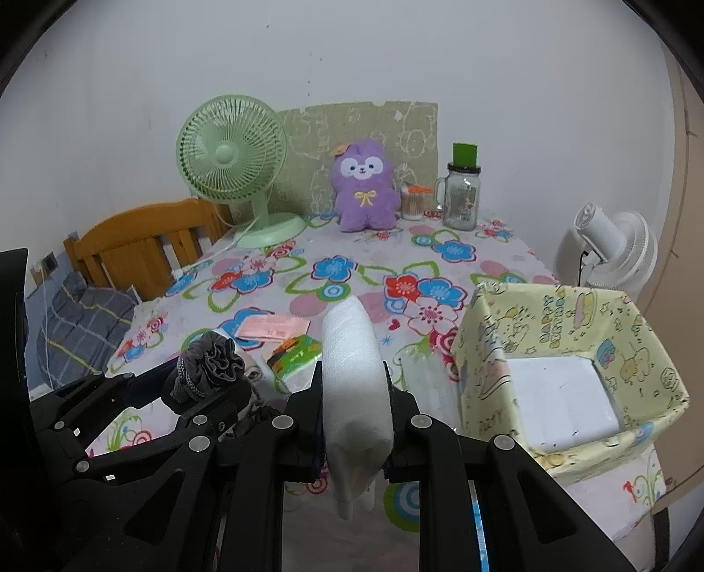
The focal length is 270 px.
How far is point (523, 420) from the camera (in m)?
0.191
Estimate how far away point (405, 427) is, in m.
0.079
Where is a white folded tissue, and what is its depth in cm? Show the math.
Position in the image: (357, 373)
Endpoints: (322, 410), (391, 403)
Size in the image = sqrt((391 - 322)^2 + (410 - 403)^2) = 69 px
Actual size ≈ 2.1 cm
Distance from the camera = focal length * actual size / size in the image = 270 * 2.1 / 69 = 8.2 cm
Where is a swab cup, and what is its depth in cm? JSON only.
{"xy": [413, 207], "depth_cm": 57.8}
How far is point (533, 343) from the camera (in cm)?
22.3
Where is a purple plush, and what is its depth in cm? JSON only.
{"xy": [365, 193], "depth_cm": 52.4}
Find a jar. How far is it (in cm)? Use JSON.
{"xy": [460, 198], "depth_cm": 49.7}
